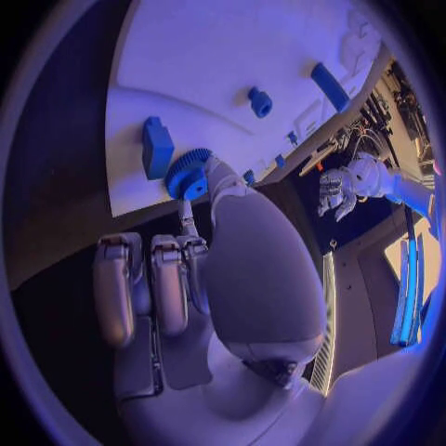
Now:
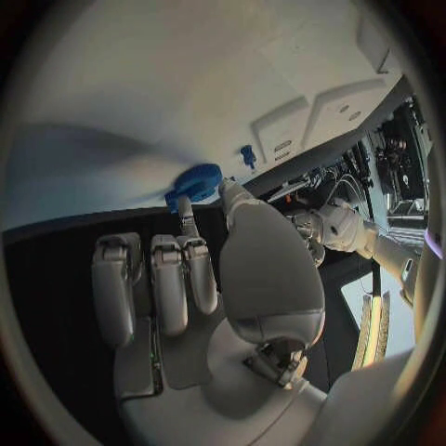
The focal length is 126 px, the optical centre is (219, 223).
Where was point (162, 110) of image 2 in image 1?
[265, 125]
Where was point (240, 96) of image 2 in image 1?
[291, 112]
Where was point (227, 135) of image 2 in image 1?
[283, 129]
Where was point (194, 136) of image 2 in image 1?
[270, 133]
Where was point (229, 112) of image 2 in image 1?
[286, 119]
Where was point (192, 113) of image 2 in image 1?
[274, 124]
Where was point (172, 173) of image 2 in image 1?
[253, 156]
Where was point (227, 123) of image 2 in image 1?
[284, 124]
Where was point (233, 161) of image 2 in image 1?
[283, 143]
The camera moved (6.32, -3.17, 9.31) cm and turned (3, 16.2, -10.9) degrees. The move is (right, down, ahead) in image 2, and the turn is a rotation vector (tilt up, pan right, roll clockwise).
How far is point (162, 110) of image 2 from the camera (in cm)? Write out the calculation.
Match in image 1: (265, 125)
Lens distortion: too large to triangulate
Depth ≈ 5.2 cm
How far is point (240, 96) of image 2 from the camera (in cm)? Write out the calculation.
Match in image 1: (291, 112)
Lens distortion: too large to triangulate
Depth ≈ 6.1 cm
